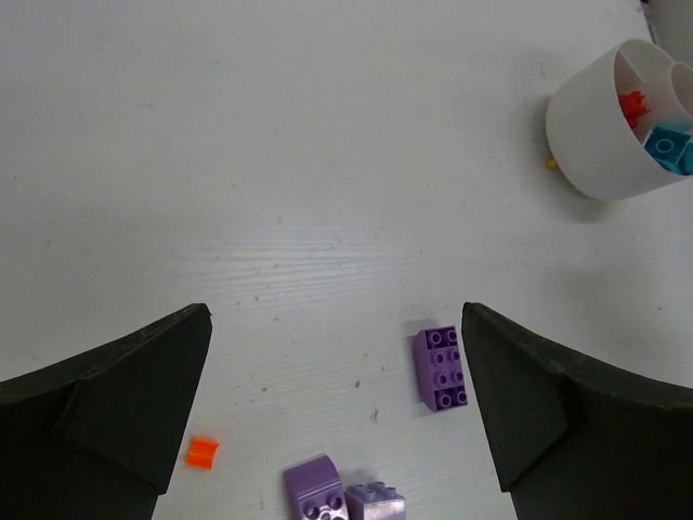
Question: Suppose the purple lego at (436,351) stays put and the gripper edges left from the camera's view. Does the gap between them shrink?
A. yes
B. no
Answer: B

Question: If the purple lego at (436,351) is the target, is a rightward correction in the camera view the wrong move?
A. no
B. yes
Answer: A

